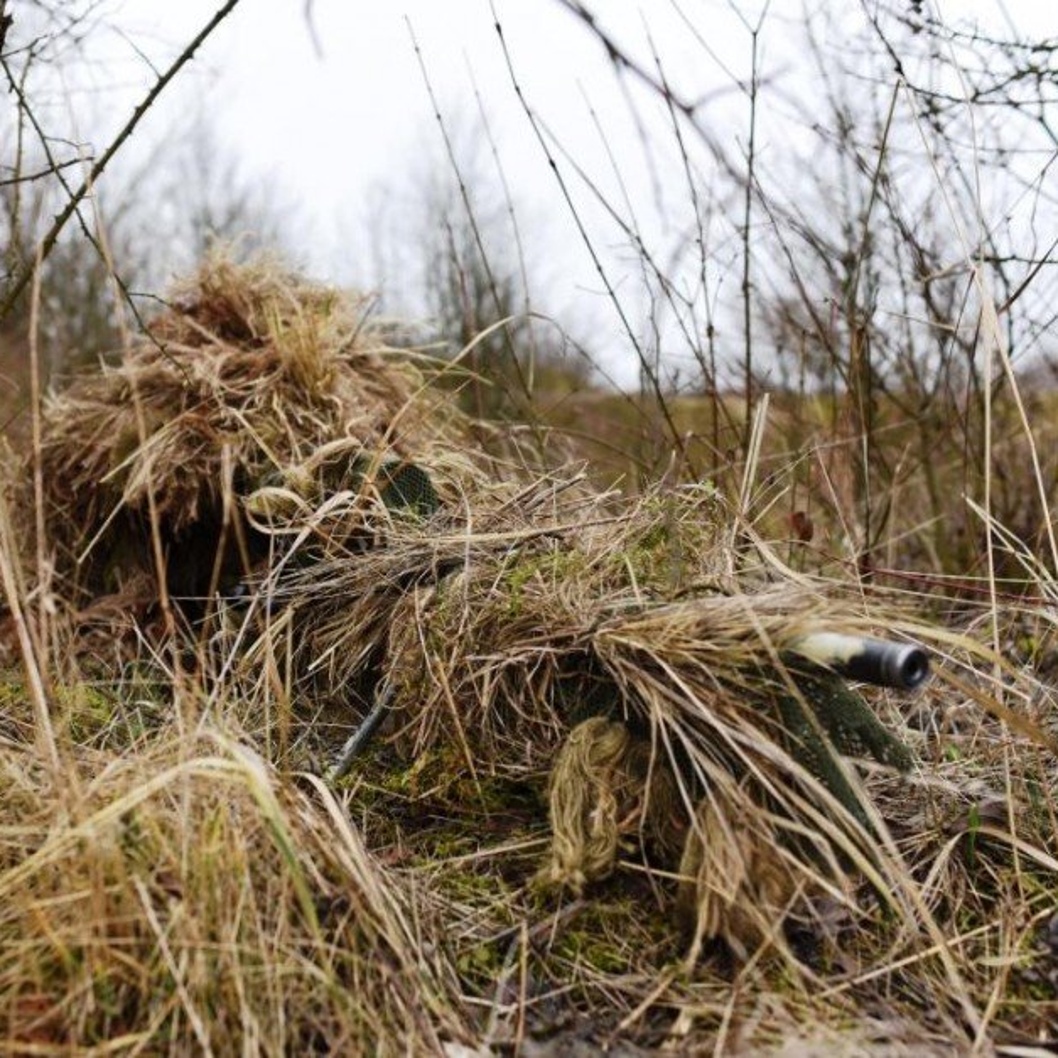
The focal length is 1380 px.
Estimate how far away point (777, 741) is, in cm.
112.2
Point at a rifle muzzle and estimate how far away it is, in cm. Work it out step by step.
Position in the image: (866, 658)
Opposite edges: (788, 643), (932, 672)
Size in the image = √((932 - 788)² + (672 - 643)²) = 147 px
True size ≈ 11.0 cm
Distance = focal length × true size / size in the image = 1380 × 11.0 / 147 = 103.3 cm
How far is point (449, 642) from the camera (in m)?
1.32
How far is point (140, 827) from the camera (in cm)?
103.8
